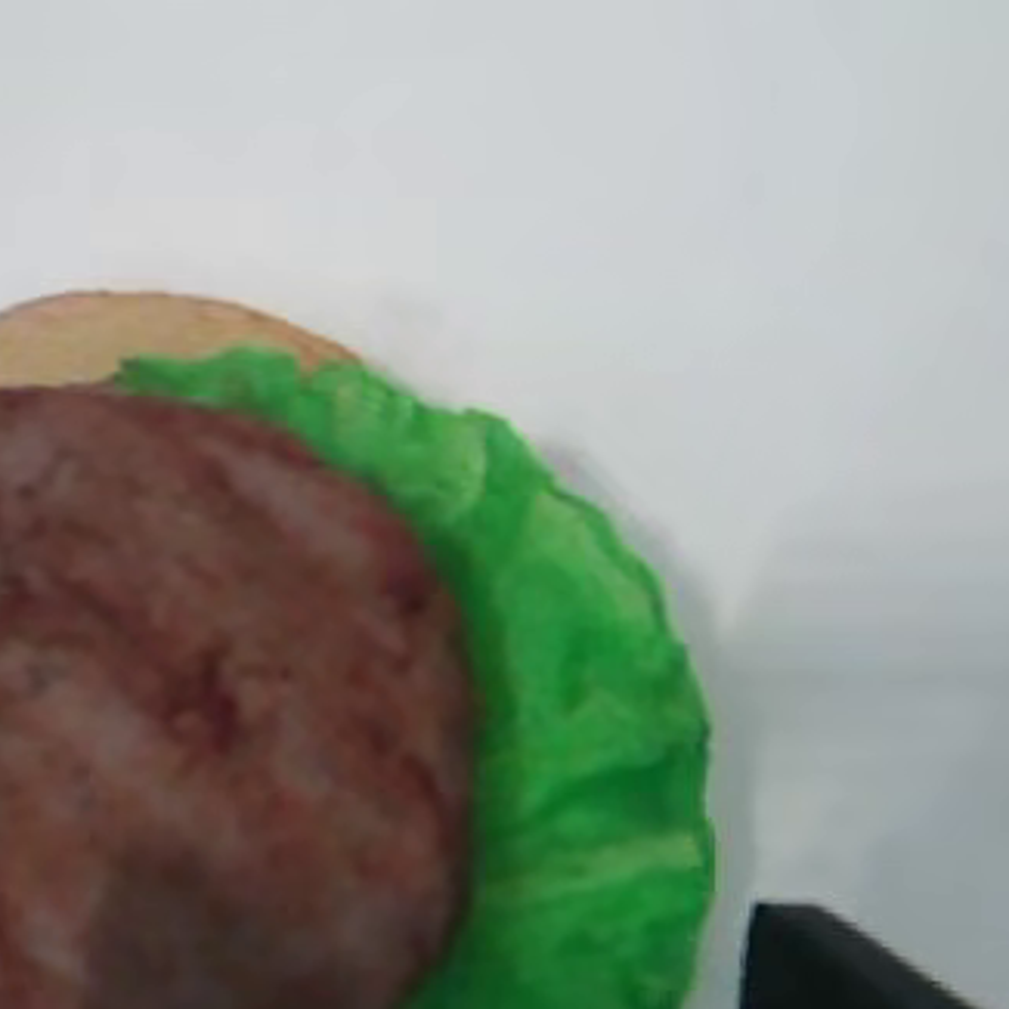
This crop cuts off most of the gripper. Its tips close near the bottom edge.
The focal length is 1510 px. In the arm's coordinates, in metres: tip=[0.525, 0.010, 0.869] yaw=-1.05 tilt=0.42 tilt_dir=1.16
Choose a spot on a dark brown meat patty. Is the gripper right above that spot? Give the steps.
Dark brown meat patty: pixel (78, 688)
Going straight down, the gripper lands at: (367, 934)
Offset right in the image ≈ -0.030 m
Offset up in the image ≈ 0.024 m
Image right, in the arm's axes = (cos(yaw), sin(yaw)) = (cos(-1.05), sin(-1.05)) = (0.498, -0.867)
Image up, in the arm's axes = (-sin(yaw), cos(yaw)) = (0.867, 0.498)
Move = offset right × image right + offset up × image up = -0.030 × (0.498, -0.867) + 0.024 × (0.867, 0.498) = (0.006, 0.038) m
Goal = tip + move = (0.525, 0.010) + (0.006, 0.038) = (0.531, 0.048) m
Length of the move = √(0.006² + 0.038²) = 0.038 m
Lined up (within 0.02 m)? 0.038 ≥ 0.02, so no
